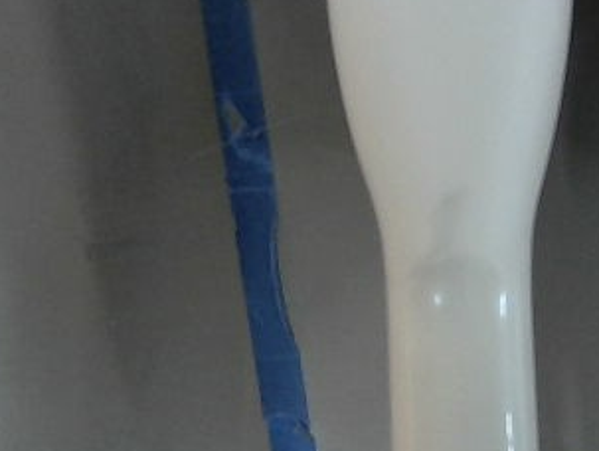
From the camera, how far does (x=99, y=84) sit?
0.670 ft

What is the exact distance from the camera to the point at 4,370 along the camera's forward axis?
206mm

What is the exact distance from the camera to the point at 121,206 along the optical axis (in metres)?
0.20

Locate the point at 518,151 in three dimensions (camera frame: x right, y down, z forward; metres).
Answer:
(0.034, -0.011, 0.139)

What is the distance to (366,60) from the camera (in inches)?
5.61

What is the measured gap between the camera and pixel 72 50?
0.20 m

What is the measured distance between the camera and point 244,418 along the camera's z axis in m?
0.20

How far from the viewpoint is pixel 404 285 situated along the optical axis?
0.14 meters

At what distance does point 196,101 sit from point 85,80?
2.4 centimetres

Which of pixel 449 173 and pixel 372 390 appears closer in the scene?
pixel 449 173

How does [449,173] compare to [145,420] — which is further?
[145,420]

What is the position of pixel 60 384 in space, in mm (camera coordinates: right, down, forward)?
(-52, 35, 206)

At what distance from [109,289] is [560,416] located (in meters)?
0.10

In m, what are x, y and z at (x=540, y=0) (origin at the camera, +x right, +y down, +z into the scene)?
(0.037, -0.034, 0.139)

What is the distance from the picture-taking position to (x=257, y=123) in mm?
203

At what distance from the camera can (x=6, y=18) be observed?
20.5 cm

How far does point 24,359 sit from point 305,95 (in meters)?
0.08

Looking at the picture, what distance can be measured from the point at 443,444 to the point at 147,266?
91 millimetres

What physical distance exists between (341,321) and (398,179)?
0.07 metres

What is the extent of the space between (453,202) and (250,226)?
74mm
